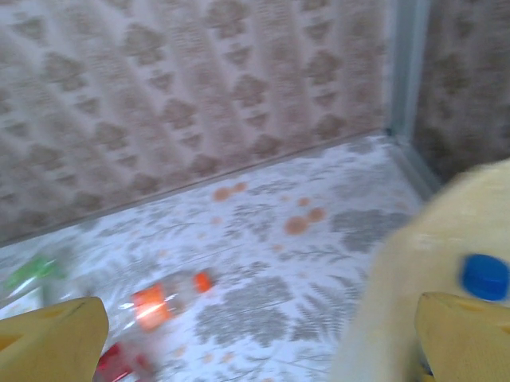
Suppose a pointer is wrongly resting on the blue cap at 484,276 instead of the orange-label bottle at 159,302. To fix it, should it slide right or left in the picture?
left

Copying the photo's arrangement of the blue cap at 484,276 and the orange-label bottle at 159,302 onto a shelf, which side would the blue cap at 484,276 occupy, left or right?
right

